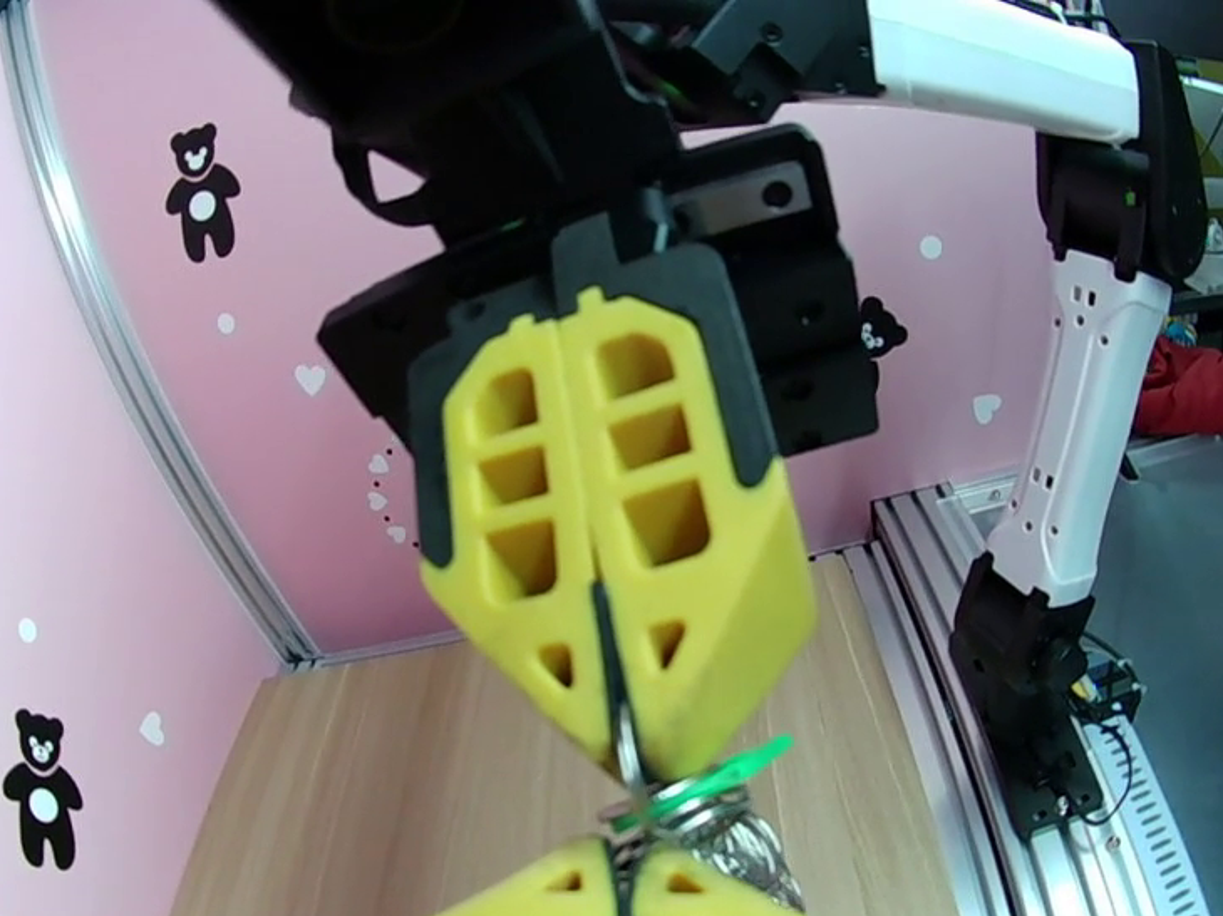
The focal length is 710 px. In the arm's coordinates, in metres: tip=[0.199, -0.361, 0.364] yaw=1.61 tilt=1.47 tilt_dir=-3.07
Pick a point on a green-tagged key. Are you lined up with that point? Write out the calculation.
Green-tagged key: pixel (714, 777)
Going straight down, the gripper lands at: (640, 869)
Offset right in the picture ≈ 0.014 m
Offset up in the picture ≈ 0.002 m
Picture right, in the arm's axes = (cos(yaw), sin(yaw)) = (cos(1.61), sin(1.61)) = (-0.039, 0.999)
Picture up, in the arm's axes = (-sin(yaw), cos(yaw)) = (-0.999, -0.039)
Move = offset right · picture right + offset up · picture up = 0.014 · (-0.039, 0.999) + 0.002 · (-0.999, -0.039) = (-0.003, 0.014) m
Goal = tip + move = (0.199, -0.361) + (-0.003, 0.014) = (0.196, -0.347) m
Distance to move = √((-0.003)² + 0.014²) = 0.014 m
Lined up (within 0.02 m)? 0.014 < 0.02, so yes
